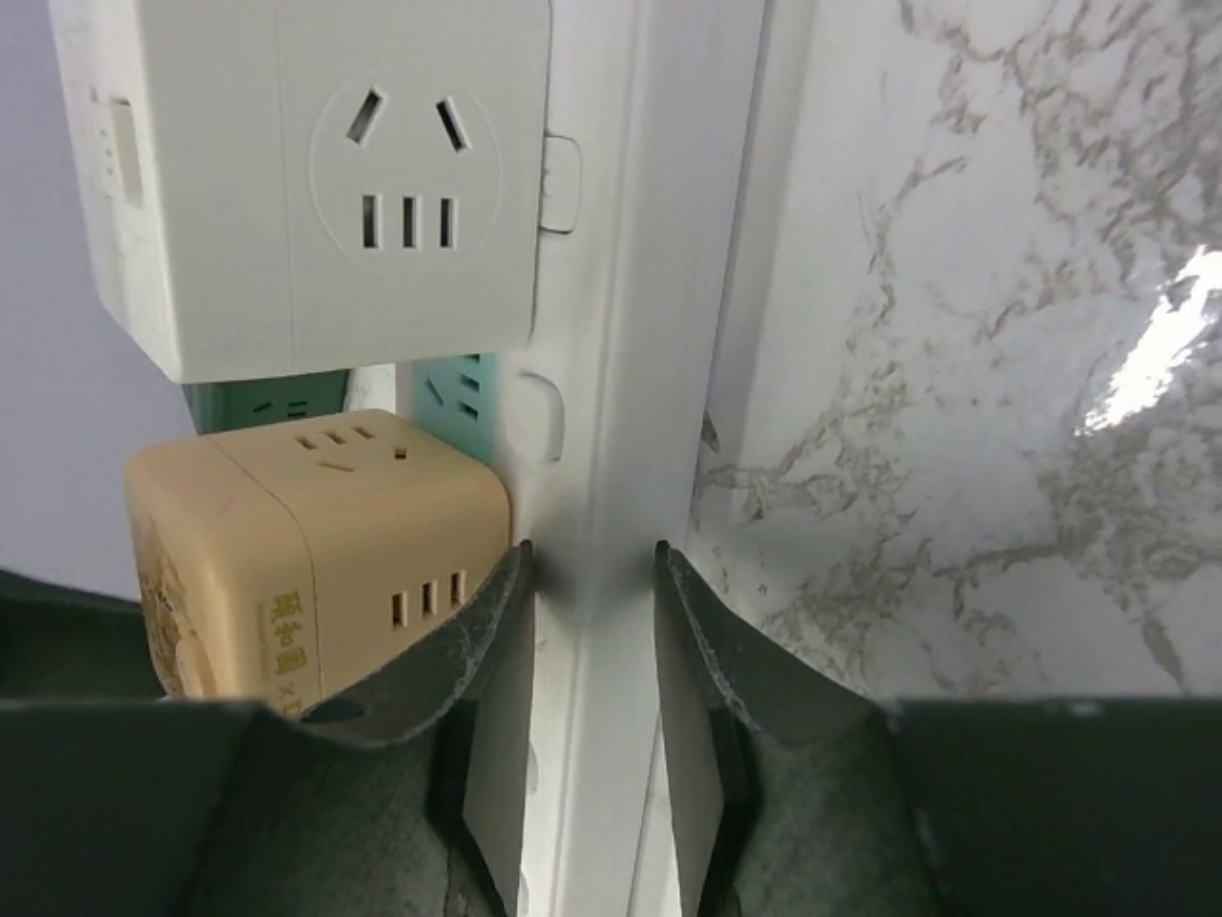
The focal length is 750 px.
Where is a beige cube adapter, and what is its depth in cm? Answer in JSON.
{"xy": [308, 545], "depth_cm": 12.7}
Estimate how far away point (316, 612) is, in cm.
13.0
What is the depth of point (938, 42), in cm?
10.1
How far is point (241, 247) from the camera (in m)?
0.10
